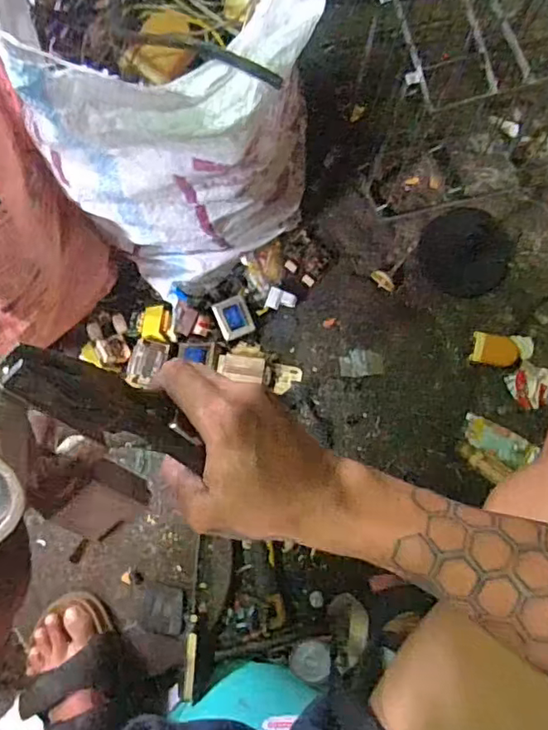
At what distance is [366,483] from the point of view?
11.94 inches

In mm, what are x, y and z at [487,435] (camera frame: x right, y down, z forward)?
(266, 88, 711)

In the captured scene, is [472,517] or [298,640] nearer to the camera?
[472,517]

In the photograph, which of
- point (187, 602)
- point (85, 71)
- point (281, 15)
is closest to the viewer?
point (85, 71)

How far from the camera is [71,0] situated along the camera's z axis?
0.544 meters

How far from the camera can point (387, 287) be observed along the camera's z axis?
75.7 cm

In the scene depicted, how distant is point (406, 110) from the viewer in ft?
2.459

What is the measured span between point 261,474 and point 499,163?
68.9 cm

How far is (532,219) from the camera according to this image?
0.774 metres

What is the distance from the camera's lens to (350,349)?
29.32 inches

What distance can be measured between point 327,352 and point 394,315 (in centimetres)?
10.3

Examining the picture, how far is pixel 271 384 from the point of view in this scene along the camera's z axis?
2.383 feet

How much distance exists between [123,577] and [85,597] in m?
0.045

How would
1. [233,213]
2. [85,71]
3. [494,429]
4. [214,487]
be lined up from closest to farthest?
[214,487] < [85,71] < [233,213] < [494,429]

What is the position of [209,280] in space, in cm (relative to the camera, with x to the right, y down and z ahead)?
(-8.5, -11.1, 74.8)

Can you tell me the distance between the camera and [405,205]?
0.776 m

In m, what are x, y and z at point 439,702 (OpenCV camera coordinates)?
(0.114, 0.232, 0.392)

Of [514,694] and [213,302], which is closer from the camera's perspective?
[514,694]

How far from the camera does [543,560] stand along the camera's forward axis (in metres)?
0.275

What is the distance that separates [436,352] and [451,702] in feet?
1.440

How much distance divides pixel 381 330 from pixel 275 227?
193 mm

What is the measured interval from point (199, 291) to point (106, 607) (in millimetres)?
392

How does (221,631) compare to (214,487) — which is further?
(221,631)
